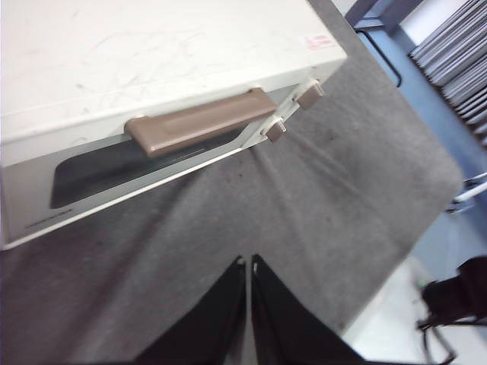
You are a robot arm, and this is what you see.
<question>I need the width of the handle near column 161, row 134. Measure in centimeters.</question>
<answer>around 2.6 cm</answer>
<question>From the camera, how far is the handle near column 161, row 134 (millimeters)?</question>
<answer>around 232 mm</answer>
